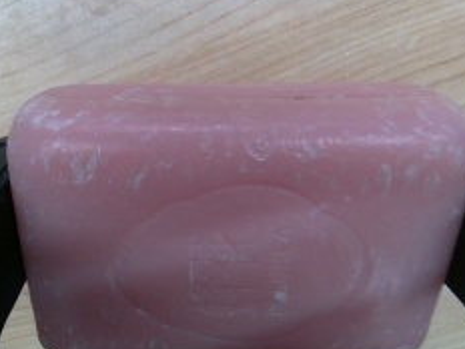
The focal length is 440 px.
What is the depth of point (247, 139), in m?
0.068
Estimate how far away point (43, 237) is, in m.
0.076
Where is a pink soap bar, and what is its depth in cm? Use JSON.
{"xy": [241, 213], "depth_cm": 7.1}
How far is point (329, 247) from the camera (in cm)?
7.4
